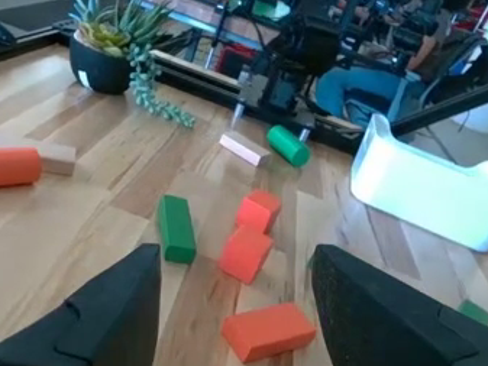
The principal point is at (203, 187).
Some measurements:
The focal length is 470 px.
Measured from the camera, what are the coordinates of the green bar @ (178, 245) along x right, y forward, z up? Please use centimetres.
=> (-1.8, 36.4, -4.5)
